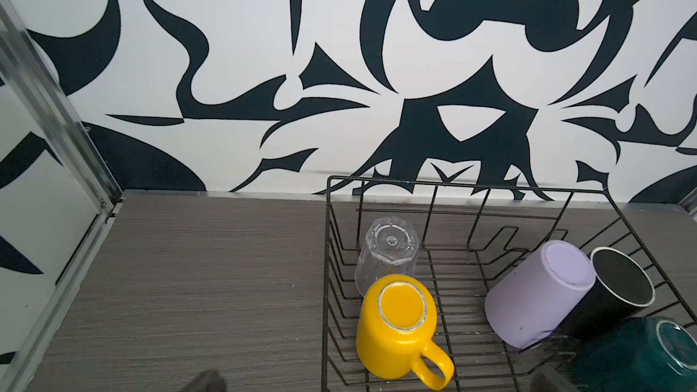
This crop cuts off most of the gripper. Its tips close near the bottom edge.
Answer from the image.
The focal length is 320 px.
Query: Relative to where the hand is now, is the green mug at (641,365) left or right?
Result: right
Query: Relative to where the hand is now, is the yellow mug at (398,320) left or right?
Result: right
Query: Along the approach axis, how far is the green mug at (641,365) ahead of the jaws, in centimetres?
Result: 16.1
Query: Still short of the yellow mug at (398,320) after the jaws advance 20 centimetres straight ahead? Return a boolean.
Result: false
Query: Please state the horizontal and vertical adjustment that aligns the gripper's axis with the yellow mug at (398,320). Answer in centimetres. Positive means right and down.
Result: (2.7, 14.1)
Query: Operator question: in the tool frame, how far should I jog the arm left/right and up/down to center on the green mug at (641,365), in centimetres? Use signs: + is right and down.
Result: (27.9, 19.4)
